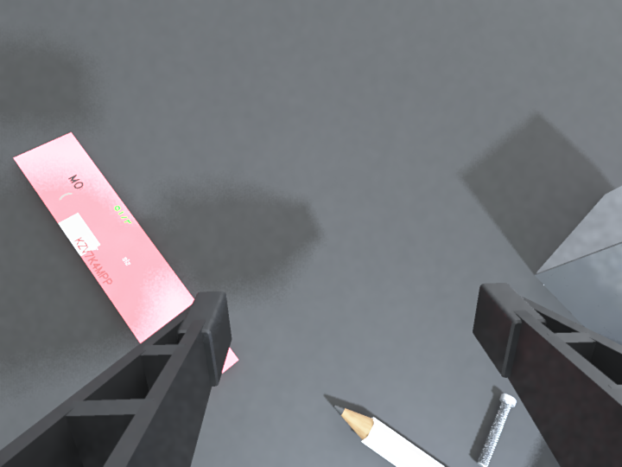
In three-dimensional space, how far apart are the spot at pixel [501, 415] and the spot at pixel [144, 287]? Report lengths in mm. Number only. 162
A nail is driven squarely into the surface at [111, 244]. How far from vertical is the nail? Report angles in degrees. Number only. 0
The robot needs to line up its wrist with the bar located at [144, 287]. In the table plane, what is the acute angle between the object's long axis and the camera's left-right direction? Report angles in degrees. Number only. 50
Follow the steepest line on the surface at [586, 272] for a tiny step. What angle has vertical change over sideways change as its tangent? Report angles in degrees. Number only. 90
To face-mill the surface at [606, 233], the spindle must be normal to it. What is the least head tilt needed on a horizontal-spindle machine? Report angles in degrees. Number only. 0
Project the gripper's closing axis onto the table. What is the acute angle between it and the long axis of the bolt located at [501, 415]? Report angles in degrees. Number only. 53
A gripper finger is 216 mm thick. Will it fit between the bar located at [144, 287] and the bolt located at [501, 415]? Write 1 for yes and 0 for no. 0
